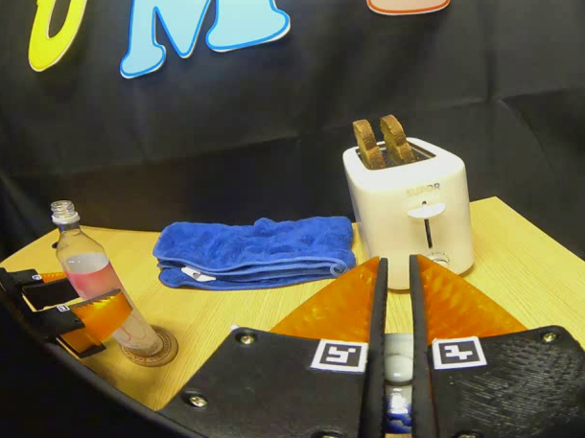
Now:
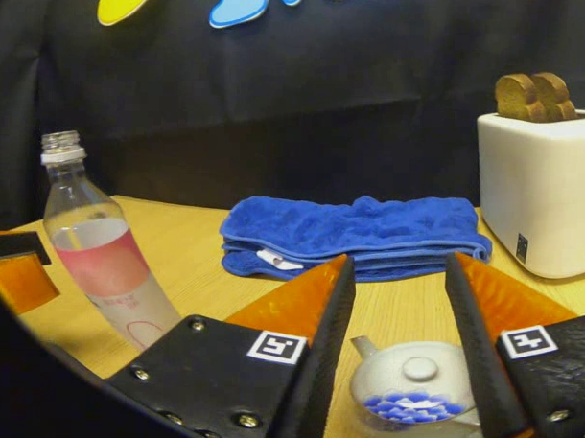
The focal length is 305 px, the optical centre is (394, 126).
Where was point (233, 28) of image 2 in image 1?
[140, 78]
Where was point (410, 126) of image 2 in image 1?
[290, 158]
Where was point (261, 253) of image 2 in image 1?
[184, 269]
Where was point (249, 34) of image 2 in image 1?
[153, 83]
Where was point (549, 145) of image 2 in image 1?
[366, 192]
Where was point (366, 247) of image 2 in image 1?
[256, 263]
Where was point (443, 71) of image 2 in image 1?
[313, 110]
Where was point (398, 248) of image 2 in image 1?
[279, 263]
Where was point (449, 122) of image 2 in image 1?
[325, 153]
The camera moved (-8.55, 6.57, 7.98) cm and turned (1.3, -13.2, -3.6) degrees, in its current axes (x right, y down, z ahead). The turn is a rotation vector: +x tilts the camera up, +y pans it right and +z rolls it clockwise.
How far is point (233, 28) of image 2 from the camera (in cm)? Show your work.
Same point in image 1: (140, 78)
Lens distortion: too large to triangulate
Estimated depth: about 42.2 cm
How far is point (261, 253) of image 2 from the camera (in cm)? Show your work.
Same point in image 1: (184, 269)
Lens distortion: too large to triangulate
Estimated depth: about 29.3 cm
